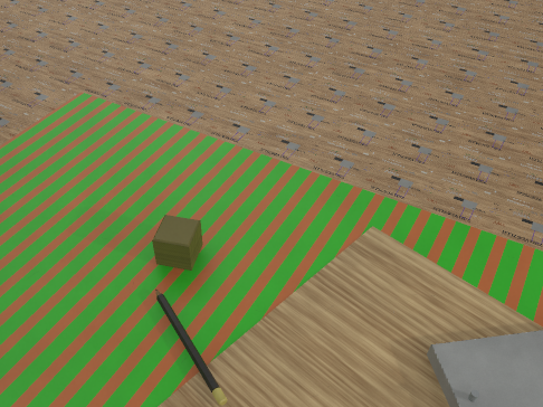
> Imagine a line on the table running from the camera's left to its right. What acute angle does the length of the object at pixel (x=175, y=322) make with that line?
58°
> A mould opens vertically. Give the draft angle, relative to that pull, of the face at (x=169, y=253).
0°
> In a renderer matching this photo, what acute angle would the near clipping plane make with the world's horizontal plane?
48°
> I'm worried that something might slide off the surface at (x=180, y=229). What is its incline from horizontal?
0°
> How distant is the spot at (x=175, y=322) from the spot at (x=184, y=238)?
73 millimeters
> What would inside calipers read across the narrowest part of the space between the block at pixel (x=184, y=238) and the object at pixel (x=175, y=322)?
29 millimeters
